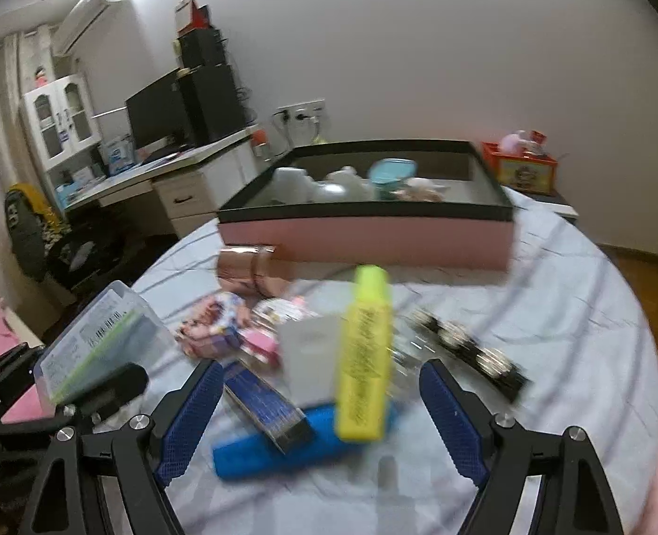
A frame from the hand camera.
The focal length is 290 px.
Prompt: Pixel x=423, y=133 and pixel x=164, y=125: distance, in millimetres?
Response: 1341 millimeters

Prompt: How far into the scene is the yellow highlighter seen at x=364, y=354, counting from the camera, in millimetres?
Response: 130 millimeters

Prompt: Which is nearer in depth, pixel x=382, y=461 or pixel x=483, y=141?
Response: Pixel x=382, y=461

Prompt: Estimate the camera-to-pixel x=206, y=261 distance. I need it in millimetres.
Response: 304 millimeters

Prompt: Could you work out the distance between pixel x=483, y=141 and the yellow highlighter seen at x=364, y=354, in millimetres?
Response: 1363 millimeters

